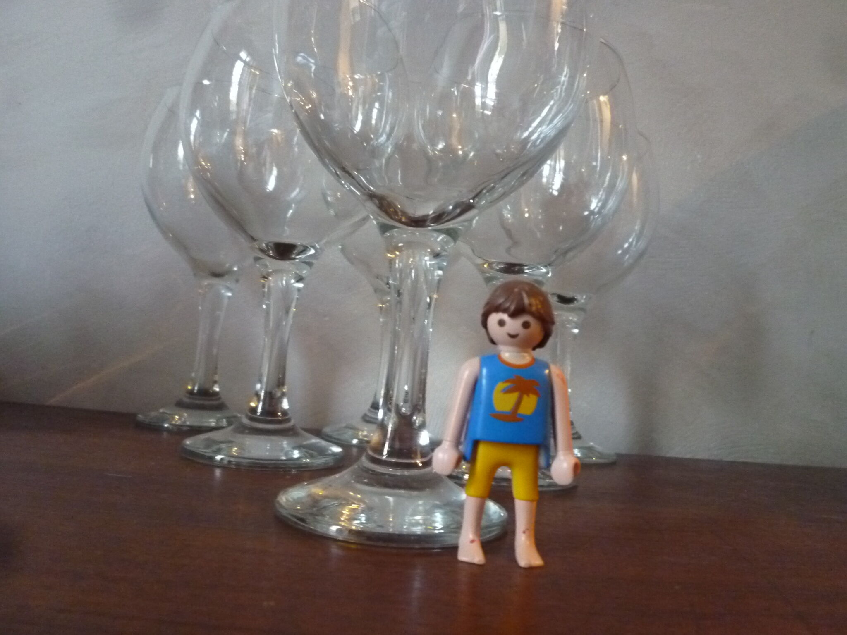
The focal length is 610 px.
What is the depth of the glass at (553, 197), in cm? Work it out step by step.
Edge pixels: (628, 85), (488, 286)
Physical size ≈ 11.9 cm
Size in pixels = sqrt((628 - 488)^2 + (286 - 85)^2) = 245 px
Depth = focal length * physical size / size in pixels = 610 * 11.9 / 245 = 29.6 cm
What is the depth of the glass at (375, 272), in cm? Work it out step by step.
Edge pixels: (372, 223), (350, 445)
Physical size ≈ 14.5 cm
Size in pixels = sqrt((372 - 350)^2 + (445 - 223)^2) = 223 px
Depth = focal length * physical size / size in pixels = 610 * 14.5 / 223 = 39.7 cm
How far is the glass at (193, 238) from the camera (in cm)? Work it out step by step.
Edge pixels: (178, 88), (169, 431)
Physical size ≈ 22.0 cm
Size in pixels = sqrt((178 - 169)^2 + (431 - 88)^2) = 343 px
Depth = focal length * physical size / size in pixels = 610 * 22.0 / 343 = 39.1 cm
